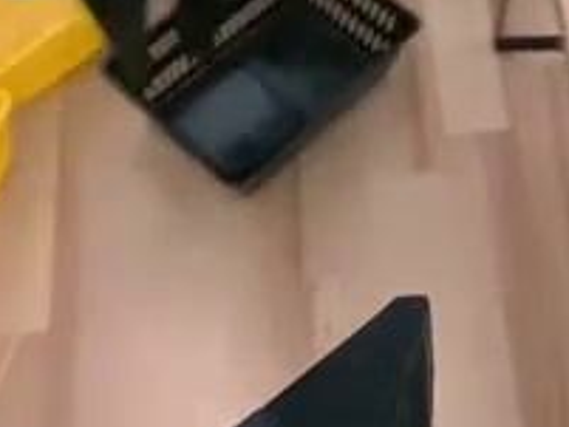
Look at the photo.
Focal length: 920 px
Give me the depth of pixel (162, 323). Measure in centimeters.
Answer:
52.6 centimeters
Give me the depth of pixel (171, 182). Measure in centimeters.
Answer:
56.4 centimeters
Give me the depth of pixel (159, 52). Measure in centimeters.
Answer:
55.9 centimeters
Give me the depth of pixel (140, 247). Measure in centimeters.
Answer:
54.7 centimeters
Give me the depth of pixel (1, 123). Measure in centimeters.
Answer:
52.6 centimeters
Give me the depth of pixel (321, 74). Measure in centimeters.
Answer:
58.9 centimeters
